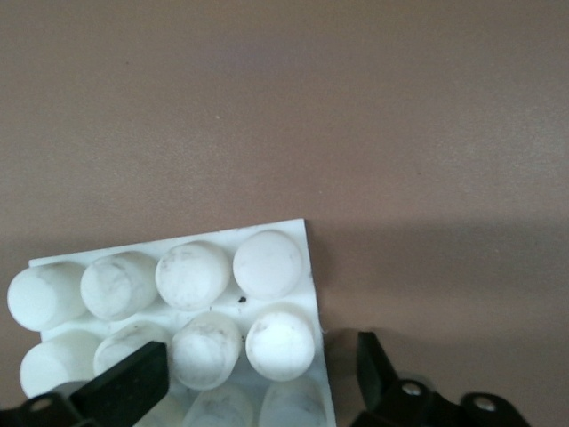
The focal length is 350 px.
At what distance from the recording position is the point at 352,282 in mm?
150

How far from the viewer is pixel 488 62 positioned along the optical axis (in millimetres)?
143

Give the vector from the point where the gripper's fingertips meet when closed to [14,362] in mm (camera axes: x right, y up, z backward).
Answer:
(-120, -11, 0)

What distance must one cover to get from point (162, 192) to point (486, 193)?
14.1 centimetres

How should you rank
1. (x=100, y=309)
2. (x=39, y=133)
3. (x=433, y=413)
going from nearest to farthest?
(x=433, y=413) → (x=100, y=309) → (x=39, y=133)

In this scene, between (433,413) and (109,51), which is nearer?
(433,413)

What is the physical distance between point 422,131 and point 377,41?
0.142 ft

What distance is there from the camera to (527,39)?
0.142m

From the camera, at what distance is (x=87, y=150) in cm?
15.8

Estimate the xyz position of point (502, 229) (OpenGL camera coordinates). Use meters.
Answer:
(0.091, -0.006, -0.144)

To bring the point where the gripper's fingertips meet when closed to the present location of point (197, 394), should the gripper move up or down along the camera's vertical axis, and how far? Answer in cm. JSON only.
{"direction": "down", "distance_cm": 2.1}

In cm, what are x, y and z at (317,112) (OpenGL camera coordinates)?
(1.3, 4.4, -14.9)

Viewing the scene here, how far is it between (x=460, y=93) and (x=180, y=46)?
12.4cm

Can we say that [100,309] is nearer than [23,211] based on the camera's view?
Yes

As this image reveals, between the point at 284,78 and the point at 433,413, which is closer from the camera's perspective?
the point at 433,413

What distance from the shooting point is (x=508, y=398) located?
0.146 metres

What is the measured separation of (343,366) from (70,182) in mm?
150

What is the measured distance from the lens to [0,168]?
161mm

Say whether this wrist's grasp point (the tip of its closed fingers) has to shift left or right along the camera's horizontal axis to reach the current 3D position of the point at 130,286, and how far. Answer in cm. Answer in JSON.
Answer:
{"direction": "left", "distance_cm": 5.2}

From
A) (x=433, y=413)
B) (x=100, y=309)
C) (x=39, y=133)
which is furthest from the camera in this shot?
(x=39, y=133)

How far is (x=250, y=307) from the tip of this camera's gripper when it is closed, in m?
0.023

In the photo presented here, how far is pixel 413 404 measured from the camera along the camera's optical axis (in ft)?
0.323

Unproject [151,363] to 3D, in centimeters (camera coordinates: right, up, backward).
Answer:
(-5.4, -5.9, -13.6)

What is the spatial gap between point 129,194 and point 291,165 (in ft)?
0.246

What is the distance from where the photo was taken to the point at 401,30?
0.146 metres

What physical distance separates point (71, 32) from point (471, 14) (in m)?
0.178

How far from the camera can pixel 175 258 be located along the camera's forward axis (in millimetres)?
133
